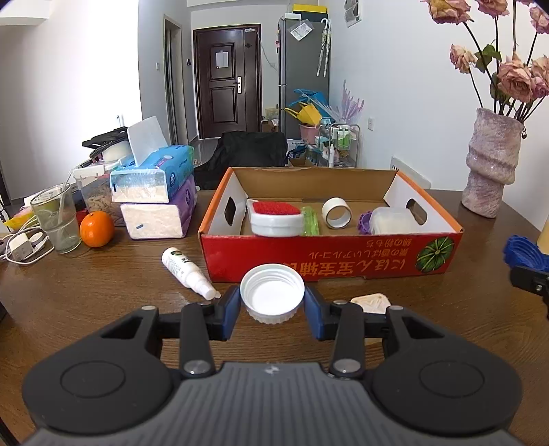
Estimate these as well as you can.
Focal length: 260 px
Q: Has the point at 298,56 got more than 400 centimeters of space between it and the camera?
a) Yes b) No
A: b) No
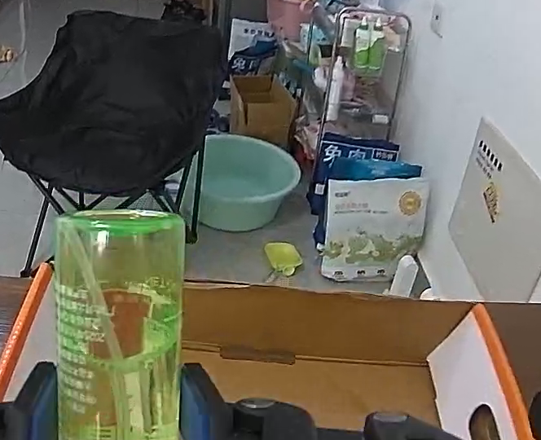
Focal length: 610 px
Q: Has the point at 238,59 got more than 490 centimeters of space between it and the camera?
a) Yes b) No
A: b) No
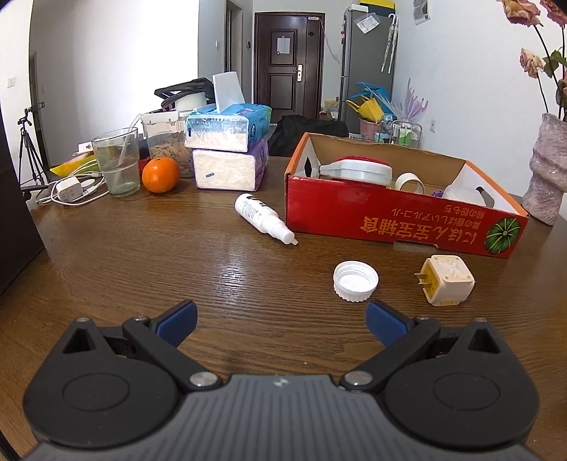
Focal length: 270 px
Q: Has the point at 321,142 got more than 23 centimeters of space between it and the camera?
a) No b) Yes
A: b) Yes
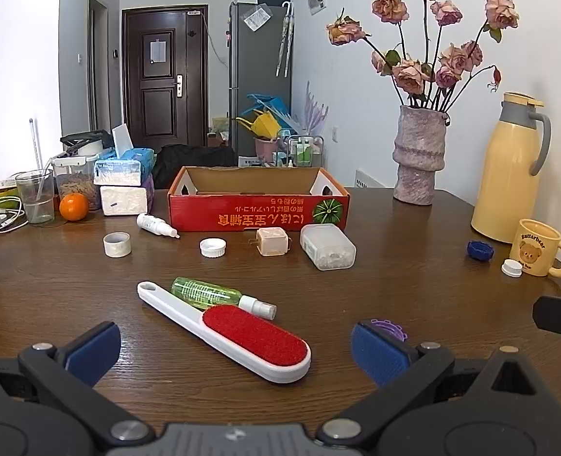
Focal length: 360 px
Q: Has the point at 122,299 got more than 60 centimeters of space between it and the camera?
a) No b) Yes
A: a) No
